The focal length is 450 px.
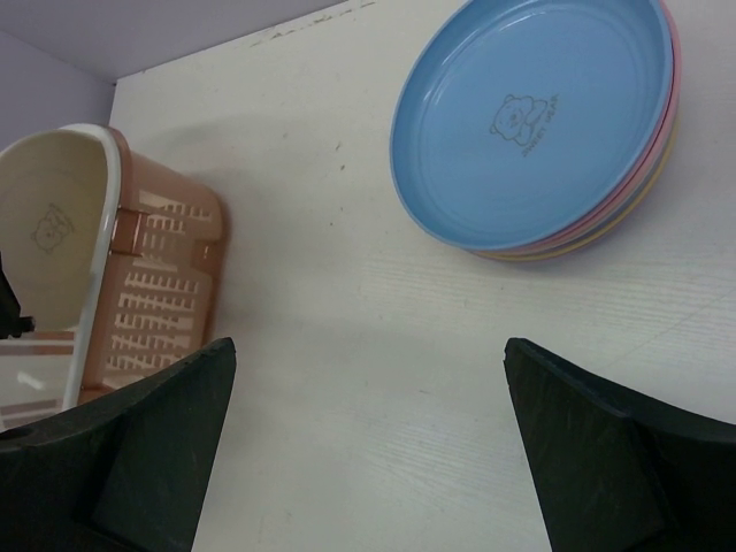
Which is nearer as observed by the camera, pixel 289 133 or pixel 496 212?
pixel 496 212

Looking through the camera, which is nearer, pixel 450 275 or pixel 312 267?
pixel 450 275

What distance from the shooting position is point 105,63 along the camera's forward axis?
0.77m

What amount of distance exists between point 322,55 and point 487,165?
1.015ft

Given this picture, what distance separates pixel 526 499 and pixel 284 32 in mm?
589

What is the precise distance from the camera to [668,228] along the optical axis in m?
0.32

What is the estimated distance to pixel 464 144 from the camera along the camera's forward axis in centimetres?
34.7

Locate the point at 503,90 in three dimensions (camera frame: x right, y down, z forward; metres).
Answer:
(0.095, -0.139, 0.331)

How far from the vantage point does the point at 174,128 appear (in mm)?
692

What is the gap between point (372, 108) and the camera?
48.2 cm

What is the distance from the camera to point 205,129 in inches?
25.39

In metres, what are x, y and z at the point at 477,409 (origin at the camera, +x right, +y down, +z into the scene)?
(0.086, 0.108, 0.372)

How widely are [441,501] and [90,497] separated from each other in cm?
35.4

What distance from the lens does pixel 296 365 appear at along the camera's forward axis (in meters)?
0.49

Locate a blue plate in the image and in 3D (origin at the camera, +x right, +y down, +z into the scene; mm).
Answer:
(529,115), at (109, -115, 315)

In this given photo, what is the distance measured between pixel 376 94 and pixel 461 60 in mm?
147

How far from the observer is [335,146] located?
50.3 cm

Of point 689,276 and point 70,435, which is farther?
point 689,276
